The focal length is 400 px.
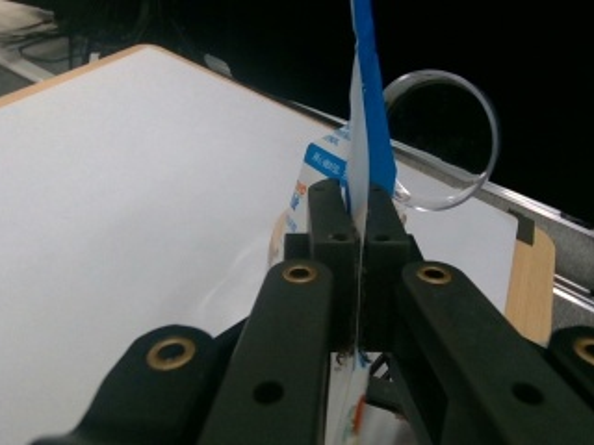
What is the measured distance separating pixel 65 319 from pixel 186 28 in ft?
4.597

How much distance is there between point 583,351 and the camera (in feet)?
0.192

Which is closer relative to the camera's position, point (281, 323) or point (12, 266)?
point (281, 323)

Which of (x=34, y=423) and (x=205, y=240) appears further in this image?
(x=205, y=240)

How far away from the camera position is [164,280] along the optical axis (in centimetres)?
30.5

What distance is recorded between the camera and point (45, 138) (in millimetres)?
386

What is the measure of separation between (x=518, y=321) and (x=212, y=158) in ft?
1.080

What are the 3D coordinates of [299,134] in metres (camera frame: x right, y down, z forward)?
(0.004, -0.101, 0.462)

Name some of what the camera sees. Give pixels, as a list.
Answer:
- pouch (368, 119)
- clear glass (442, 139)

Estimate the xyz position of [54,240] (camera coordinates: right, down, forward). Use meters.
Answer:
(-0.183, 0.013, 0.312)

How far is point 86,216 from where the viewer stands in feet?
1.091

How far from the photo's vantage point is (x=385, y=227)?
91mm

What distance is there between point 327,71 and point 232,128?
3.124 feet

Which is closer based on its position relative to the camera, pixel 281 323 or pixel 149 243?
pixel 281 323

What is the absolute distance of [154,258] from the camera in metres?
0.317

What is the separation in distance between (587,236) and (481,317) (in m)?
1.697

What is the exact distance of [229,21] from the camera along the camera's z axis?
134.0cm

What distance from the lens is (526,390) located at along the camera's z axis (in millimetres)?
51
